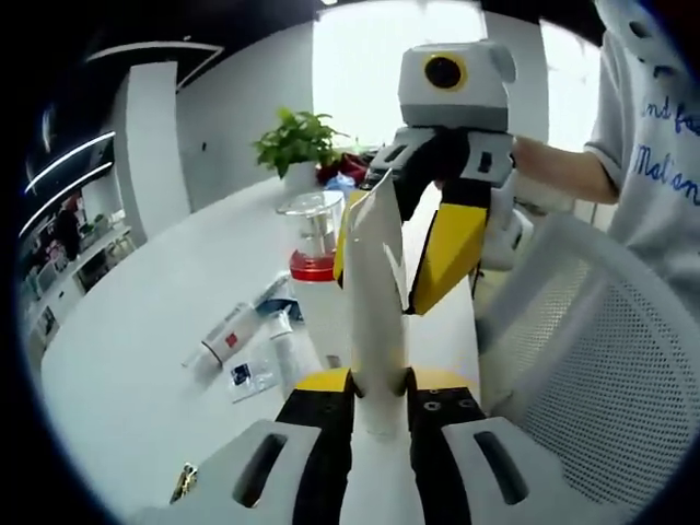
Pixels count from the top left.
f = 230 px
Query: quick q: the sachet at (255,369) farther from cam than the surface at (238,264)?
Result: no
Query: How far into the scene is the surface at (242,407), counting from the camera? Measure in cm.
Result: Its depth is about 17 cm.
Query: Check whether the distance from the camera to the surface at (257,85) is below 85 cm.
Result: no
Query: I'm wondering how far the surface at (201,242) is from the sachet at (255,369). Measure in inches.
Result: Close to 21 in.
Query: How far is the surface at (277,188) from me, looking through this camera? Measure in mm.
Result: 1042 mm, roughly.
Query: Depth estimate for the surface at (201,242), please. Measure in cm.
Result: Maybe 53 cm.
